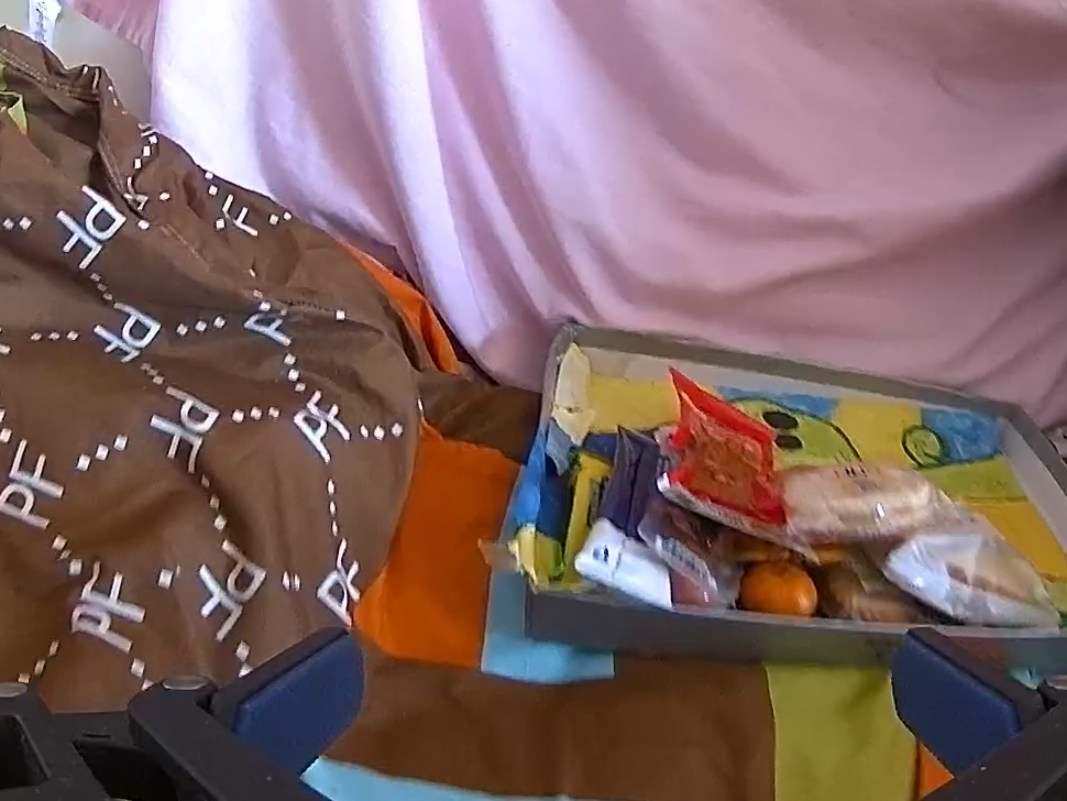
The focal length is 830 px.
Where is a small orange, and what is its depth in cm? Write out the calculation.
Location: (779, 590)
Edge pixels: (740, 586), (817, 586)
Size in the image = 817 - 740 = 77 px
Actual size: about 3.7 cm
Distance = focal length * actual size / size in the image = 830 * 3.7 / 77 = 39.9 cm
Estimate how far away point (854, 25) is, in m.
0.528
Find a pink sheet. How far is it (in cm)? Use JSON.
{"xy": [674, 65], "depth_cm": 51.2}
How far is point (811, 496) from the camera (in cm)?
38.1
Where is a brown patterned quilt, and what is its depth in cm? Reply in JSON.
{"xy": [14, 428], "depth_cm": 27.1}
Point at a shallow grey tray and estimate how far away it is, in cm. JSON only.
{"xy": [839, 634], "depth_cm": 35.8}
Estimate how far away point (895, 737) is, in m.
0.347
